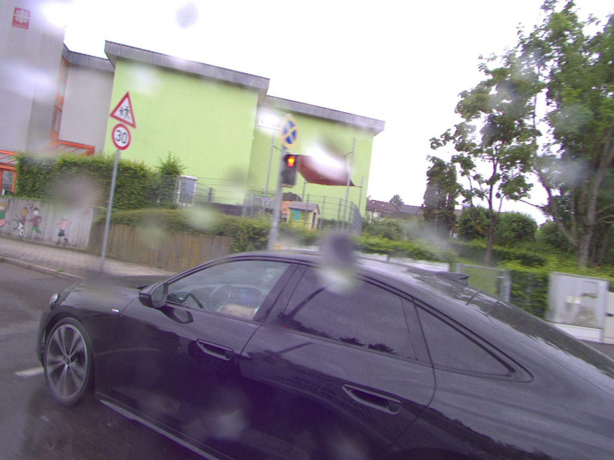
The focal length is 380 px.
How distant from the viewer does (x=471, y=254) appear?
26.6 m

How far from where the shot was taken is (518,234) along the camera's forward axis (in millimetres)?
30084

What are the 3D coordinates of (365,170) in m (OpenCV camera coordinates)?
(4.45, -4.37, 29.27)

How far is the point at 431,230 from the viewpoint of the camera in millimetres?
35138

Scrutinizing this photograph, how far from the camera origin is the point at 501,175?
782 inches

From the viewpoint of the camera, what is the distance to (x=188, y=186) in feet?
44.2

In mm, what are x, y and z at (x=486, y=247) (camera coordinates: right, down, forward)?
(12146, 1109, 25675)

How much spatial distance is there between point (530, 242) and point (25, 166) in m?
32.3

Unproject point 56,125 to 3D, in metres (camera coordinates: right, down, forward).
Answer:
(-16.14, -6.45, 24.46)

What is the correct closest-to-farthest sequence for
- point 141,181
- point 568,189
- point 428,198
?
point 141,181
point 568,189
point 428,198

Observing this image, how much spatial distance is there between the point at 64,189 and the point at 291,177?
37.0 feet

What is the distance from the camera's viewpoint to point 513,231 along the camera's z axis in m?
30.1

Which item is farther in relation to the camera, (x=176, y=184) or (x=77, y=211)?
(x=176, y=184)

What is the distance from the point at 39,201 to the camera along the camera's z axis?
13.2m

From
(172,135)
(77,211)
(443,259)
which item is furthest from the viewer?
(172,135)

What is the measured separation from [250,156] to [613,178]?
1911 cm

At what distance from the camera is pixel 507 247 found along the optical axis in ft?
81.0

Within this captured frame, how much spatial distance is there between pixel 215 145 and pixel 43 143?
32.0ft

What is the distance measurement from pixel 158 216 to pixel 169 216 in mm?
347

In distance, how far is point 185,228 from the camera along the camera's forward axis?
1087 centimetres

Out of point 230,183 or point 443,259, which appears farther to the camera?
point 230,183

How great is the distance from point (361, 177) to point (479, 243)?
9.51m

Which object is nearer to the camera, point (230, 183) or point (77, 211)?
point (77, 211)
